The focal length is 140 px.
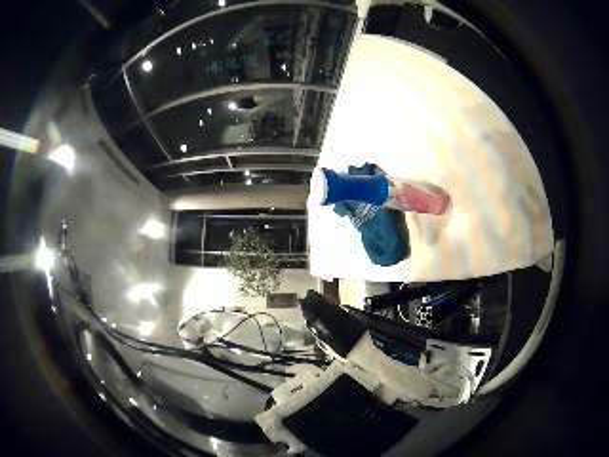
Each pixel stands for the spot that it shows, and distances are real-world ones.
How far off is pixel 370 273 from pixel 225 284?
115.00 inches

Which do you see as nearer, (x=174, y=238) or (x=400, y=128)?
(x=400, y=128)

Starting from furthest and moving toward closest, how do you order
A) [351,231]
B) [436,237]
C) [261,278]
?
[261,278], [351,231], [436,237]

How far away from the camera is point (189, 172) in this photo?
251.0cm

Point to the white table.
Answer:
(455,115)

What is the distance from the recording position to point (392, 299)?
1.388 ft

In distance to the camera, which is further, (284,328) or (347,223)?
(347,223)

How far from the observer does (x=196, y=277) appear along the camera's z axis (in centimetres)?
244.2

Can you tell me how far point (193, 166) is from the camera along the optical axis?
8.455 ft

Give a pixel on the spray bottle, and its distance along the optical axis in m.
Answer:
[381,189], 0.194 m

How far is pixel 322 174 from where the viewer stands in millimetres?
176

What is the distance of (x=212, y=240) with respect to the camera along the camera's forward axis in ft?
9.884

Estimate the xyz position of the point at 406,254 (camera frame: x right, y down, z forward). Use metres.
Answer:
(0.240, 0.069, 0.298)

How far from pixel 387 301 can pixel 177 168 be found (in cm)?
412.2

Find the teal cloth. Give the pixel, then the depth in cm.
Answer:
(383, 235), 33.1 cm

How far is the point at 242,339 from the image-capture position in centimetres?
34.1

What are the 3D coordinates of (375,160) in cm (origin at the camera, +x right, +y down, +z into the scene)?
(23.9, -21.9, 43.7)

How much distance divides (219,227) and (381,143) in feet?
11.770

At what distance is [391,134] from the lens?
345 mm

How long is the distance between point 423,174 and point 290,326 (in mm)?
607
